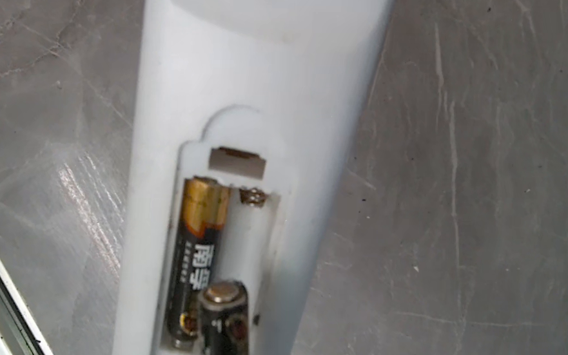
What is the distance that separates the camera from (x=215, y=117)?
0.09 meters

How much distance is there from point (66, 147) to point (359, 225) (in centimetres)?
17.5

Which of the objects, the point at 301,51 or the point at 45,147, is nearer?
the point at 301,51

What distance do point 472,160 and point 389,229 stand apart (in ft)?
0.18

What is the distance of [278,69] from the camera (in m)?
0.09

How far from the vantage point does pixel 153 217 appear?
0.10 m

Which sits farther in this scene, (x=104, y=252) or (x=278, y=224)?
(x=104, y=252)

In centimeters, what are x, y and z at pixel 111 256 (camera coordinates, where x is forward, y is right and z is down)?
(24.3, -10.1, 4.3)

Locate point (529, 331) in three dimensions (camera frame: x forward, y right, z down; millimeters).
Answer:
(245, 128, 77)

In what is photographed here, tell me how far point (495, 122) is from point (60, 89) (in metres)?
0.25

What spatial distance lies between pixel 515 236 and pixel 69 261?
0.25m

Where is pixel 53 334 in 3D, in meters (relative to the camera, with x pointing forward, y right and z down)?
(0.243, -0.137, 0.086)

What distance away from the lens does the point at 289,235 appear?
0.10m

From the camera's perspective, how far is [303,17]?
0.08m

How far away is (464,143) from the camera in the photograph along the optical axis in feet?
0.81

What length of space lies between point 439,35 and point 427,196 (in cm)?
8.3

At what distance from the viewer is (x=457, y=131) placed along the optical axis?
0.812ft

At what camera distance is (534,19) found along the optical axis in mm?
250

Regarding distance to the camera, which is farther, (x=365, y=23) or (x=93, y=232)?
(x=93, y=232)

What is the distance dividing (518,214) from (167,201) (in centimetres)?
21.4

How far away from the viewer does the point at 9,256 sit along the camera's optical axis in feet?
0.80
